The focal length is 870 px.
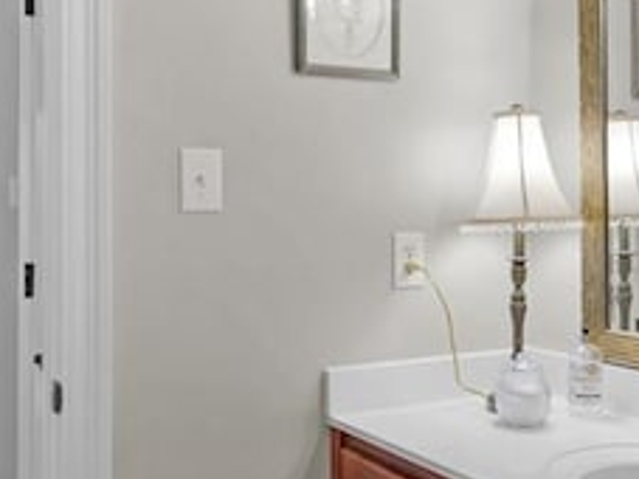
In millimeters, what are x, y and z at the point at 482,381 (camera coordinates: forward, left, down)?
(2019, -384, 332)

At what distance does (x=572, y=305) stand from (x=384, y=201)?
0.51 metres

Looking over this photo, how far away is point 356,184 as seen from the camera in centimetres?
186

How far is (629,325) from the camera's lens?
1816mm

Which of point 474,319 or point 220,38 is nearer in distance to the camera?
point 220,38

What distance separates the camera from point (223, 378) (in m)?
1.73

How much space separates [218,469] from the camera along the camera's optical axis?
1.74 m

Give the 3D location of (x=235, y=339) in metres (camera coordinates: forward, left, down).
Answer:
(1.74, 0.16, 0.20)

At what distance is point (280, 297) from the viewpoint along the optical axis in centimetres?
178

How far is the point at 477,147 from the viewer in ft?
6.61

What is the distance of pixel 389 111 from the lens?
1.90 m

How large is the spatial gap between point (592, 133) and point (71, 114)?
1.09m

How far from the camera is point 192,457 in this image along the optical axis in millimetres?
1713

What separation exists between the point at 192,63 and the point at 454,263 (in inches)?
29.4

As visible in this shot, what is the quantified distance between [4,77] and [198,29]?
1.97 m

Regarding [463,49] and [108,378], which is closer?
[108,378]

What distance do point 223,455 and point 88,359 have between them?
341 millimetres

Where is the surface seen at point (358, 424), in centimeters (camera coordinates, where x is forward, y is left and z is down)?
(176, -8, 37)

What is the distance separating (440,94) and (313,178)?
0.38 m

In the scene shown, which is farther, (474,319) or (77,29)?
(474,319)

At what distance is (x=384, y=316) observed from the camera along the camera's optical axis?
6.26ft
